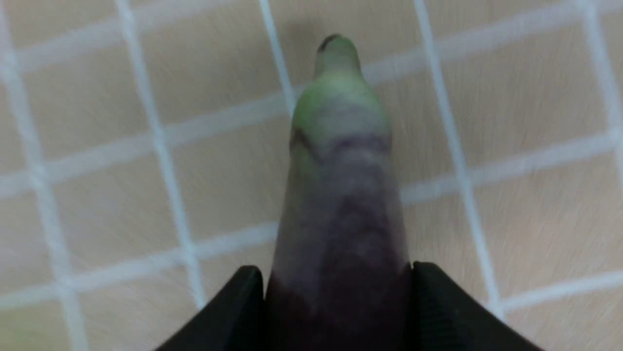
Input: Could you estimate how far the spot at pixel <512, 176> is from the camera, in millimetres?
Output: Looks like 131 millimetres.
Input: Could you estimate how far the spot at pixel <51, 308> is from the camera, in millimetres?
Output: Looks like 150 millimetres.
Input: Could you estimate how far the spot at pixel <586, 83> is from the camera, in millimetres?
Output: Looks like 129 millimetres.
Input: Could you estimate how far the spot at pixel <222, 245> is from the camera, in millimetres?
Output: Looks like 143 millimetres.
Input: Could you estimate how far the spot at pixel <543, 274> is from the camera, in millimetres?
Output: Looks like 130 millimetres.
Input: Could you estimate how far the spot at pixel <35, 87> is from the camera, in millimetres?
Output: Looks like 151 millimetres.
